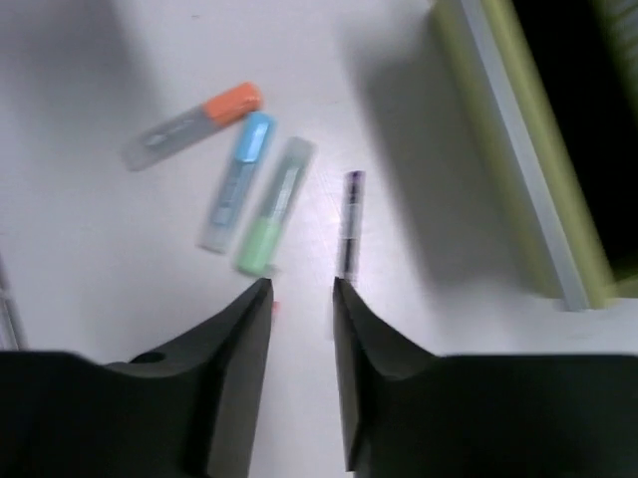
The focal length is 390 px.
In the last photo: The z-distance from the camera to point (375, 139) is 13.5 in.
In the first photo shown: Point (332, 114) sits 13.3 in from the camera.
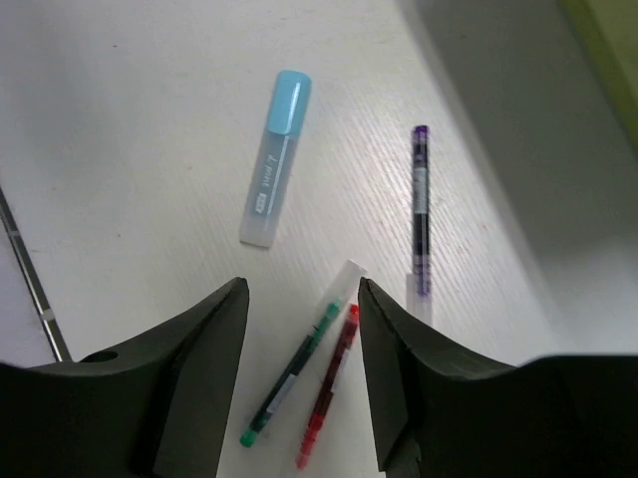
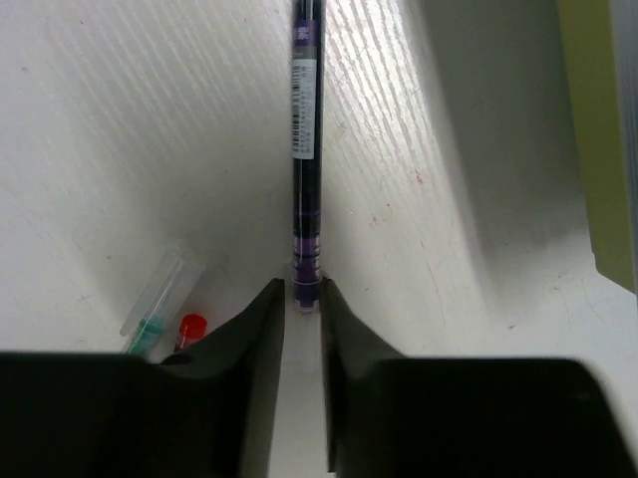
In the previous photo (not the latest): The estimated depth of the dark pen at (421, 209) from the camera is 9.9 in.
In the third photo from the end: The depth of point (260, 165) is 12.9 in.
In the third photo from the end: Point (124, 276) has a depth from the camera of 12.0 in.
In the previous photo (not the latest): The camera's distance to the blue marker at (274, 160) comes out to 10.0 in.
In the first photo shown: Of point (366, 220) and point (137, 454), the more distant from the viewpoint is point (366, 220).
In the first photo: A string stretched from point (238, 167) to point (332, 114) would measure 3.8 in.
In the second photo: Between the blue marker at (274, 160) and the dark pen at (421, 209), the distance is 3.9 in.
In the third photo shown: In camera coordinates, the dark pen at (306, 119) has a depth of 4.9 in.
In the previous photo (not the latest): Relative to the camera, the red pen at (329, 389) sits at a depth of 10.0 in.
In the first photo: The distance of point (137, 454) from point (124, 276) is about 11.5 in.
